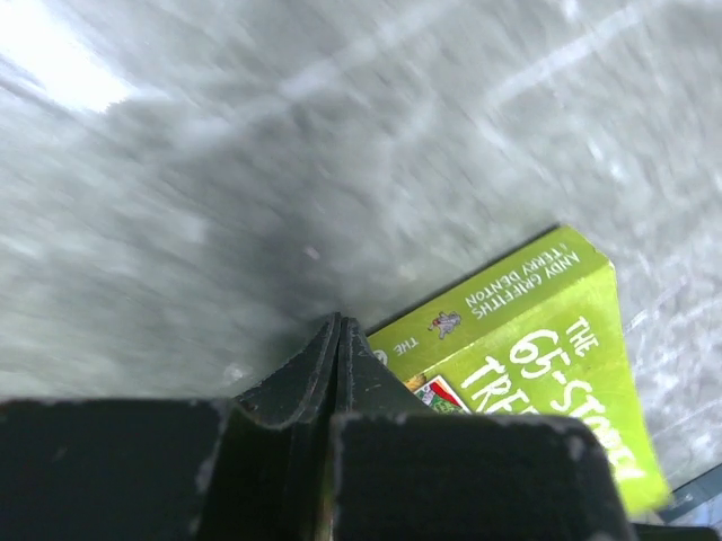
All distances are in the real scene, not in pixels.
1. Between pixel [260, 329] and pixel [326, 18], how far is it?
3.6in
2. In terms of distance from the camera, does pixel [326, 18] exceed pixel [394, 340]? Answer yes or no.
no
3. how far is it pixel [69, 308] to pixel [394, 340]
3.8in
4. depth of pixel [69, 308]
4.8in
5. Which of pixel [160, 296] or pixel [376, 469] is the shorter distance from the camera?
pixel [376, 469]
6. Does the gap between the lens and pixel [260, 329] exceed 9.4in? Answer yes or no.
no
